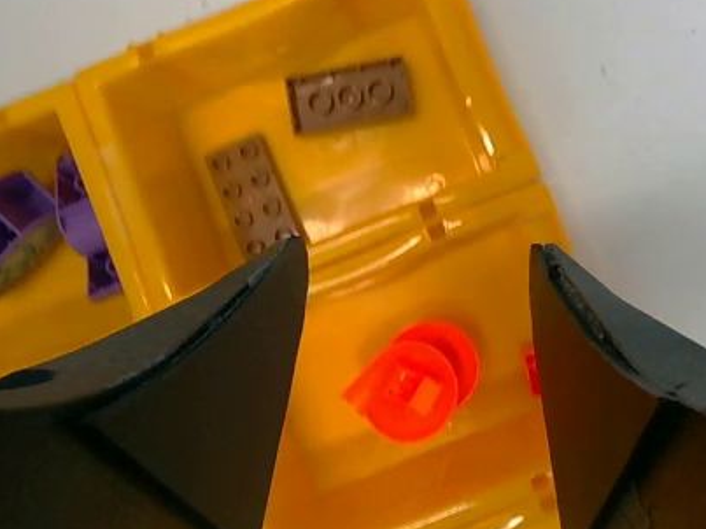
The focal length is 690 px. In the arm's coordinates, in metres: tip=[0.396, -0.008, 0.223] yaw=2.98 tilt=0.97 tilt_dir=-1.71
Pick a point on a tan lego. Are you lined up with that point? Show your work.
Tan lego: at (368, 91)
Going straight down, the gripper lands at: (440, 246)
Offset right in the picture ≈ -0.041 m
Offset up in the picture ≈ 0.078 m
Picture right, in the arm's axes = (cos(yaw), sin(yaw)) = (cos(2.98), sin(2.98)) = (-0.987, 0.161)
Picture up, in the arm's axes = (-sin(yaw), cos(yaw)) = (-0.161, -0.987)
Move = offset right * picture right + offset up * picture up = -0.041 * (-0.987, 0.161) + 0.078 * (-0.161, -0.987) = (0.028, -0.084) m
New position = tip + move = (0.396, -0.008) + (0.028, -0.084) = (0.424, -0.092) m
Length of the move = sqrt(0.028^2 + (-0.084)^2) = 0.089 m
Lined up (within 0.02 m)? 0.089 >= 0.02, so no
